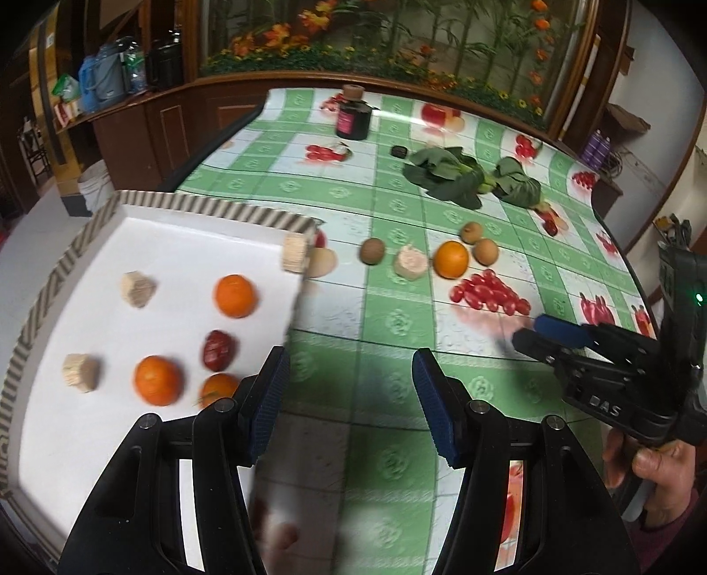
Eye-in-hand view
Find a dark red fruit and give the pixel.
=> column 217, row 350
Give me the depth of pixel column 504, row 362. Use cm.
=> 19.5
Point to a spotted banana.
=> Can't see any spotted banana
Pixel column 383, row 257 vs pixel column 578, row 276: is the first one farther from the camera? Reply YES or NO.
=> NO
